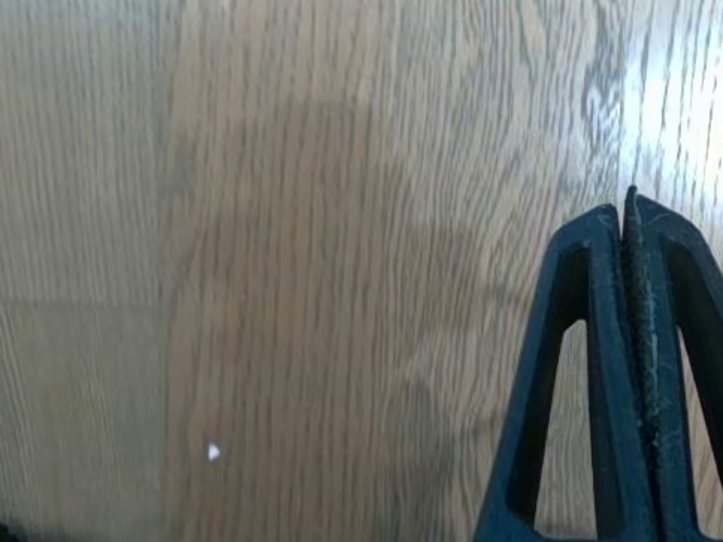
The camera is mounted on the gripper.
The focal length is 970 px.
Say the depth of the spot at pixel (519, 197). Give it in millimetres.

520

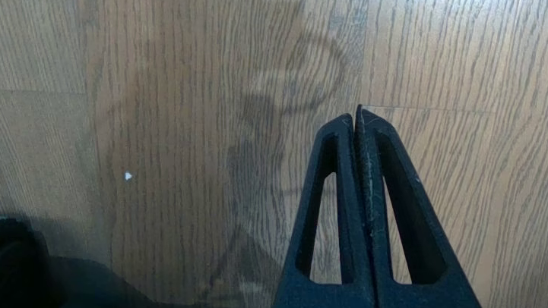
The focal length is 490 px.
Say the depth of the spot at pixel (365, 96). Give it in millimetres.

438

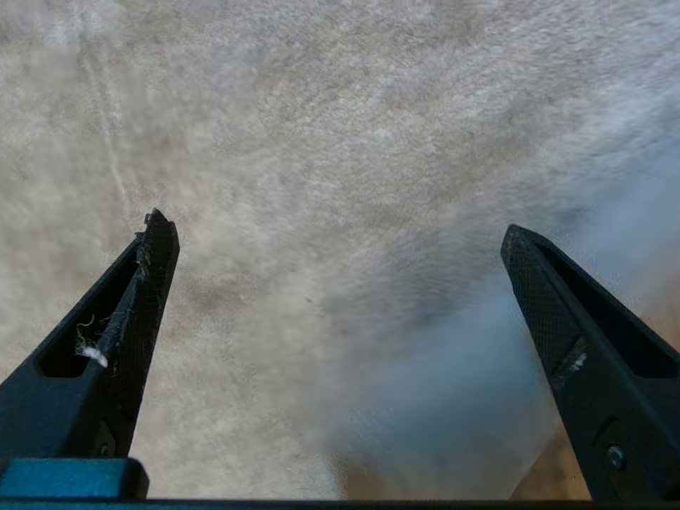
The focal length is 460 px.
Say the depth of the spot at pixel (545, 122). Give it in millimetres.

331

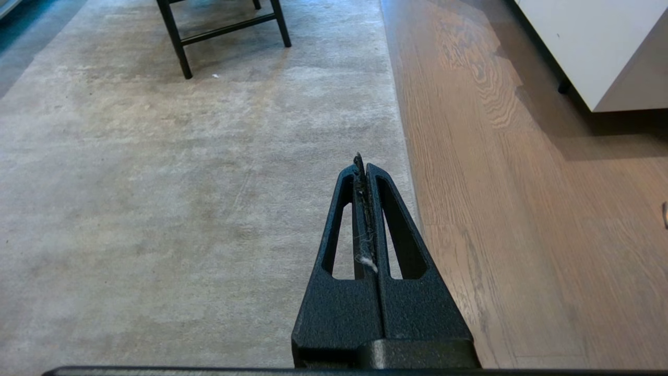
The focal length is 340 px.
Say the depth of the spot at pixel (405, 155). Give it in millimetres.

957

